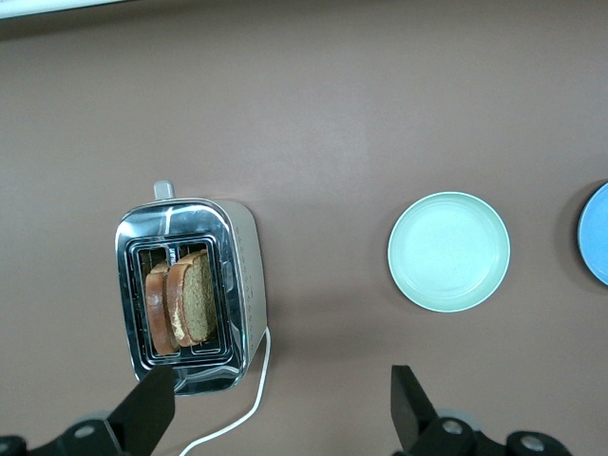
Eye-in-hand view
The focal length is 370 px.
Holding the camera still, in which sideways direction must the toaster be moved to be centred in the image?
right
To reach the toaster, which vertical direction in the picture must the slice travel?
up
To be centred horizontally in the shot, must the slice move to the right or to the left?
right
